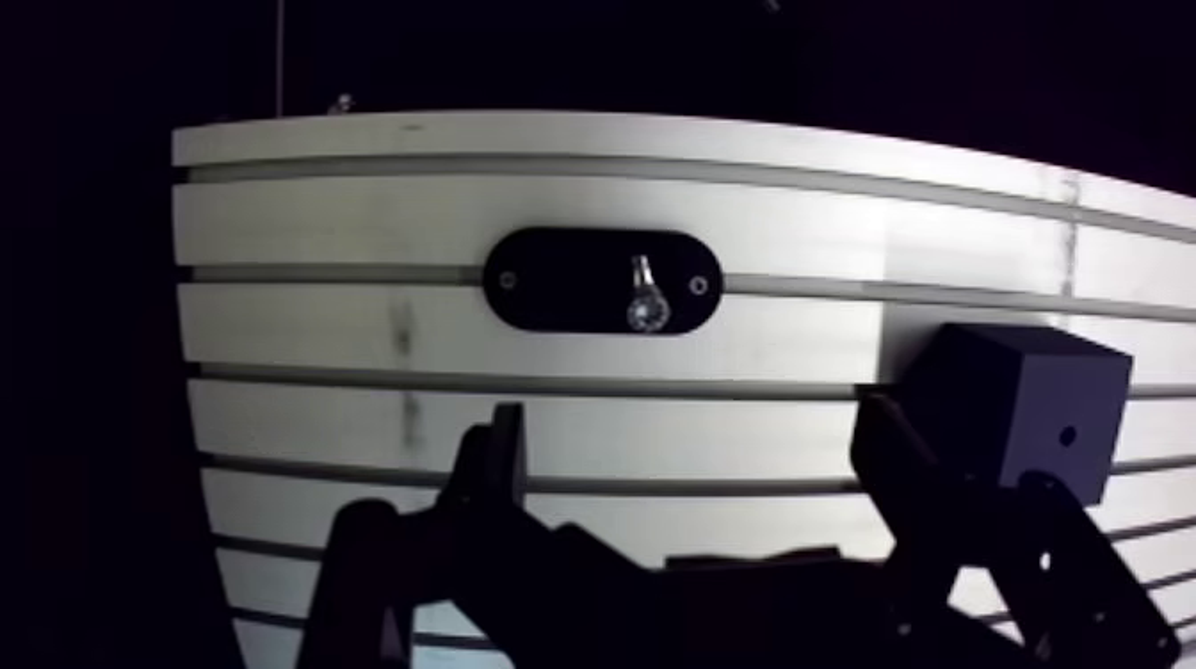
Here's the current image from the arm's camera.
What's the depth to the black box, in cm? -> 25.4 centimetres.
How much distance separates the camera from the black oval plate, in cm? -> 29.0 centimetres.
